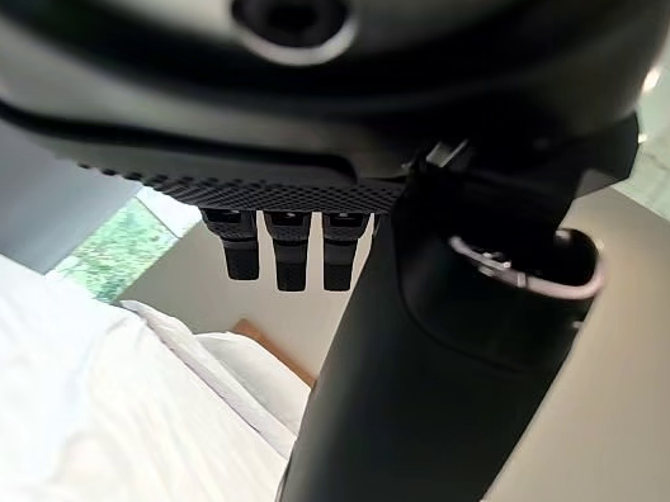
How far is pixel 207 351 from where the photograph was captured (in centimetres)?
92.2

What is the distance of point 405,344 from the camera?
0.062m

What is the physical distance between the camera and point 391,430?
6.7 cm

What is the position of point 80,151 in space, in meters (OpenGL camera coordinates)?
(-0.041, 0.016, -0.063)

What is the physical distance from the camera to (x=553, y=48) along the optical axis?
0.051 m

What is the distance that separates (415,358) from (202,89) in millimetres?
52

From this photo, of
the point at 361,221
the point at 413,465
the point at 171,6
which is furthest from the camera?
the point at 361,221

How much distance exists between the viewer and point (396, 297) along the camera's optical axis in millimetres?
62

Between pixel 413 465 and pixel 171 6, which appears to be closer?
pixel 171 6

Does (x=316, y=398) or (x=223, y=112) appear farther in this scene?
(x=316, y=398)

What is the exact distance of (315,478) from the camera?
3.06 inches

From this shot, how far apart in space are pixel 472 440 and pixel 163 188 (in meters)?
0.077

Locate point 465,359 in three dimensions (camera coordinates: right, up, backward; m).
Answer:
(0.020, -0.017, -0.060)

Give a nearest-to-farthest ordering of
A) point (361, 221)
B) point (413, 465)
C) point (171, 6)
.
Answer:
point (171, 6)
point (413, 465)
point (361, 221)

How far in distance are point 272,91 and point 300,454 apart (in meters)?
0.075

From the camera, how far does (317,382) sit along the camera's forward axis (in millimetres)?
81

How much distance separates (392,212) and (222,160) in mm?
30

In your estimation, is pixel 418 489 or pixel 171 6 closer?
pixel 171 6

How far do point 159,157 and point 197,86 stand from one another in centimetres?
1.6

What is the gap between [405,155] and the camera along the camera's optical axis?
0.064m

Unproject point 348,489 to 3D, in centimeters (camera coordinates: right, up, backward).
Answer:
(0.3, -4.8, -7.3)

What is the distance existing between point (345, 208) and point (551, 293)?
45 millimetres

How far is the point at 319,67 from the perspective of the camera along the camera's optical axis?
0.176ft
